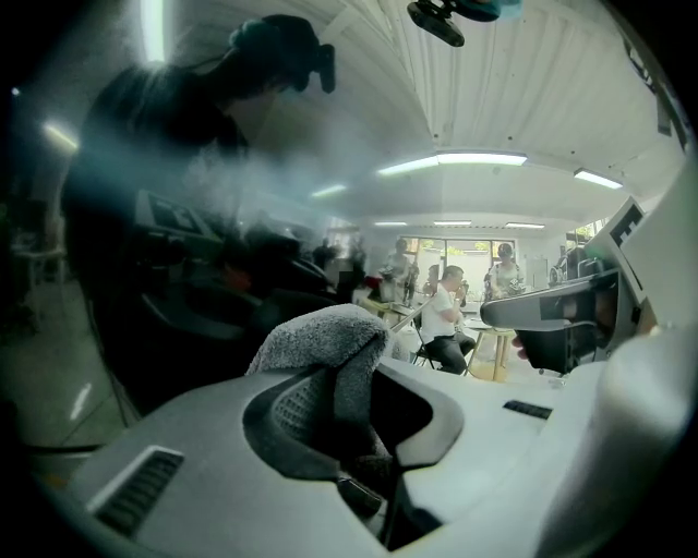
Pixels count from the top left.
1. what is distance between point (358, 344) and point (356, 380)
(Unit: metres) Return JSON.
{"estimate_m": 0.021}
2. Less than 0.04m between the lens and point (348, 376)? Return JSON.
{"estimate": false}
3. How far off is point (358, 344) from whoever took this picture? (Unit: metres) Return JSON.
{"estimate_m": 0.091}
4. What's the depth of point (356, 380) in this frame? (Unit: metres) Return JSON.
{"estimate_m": 0.085}
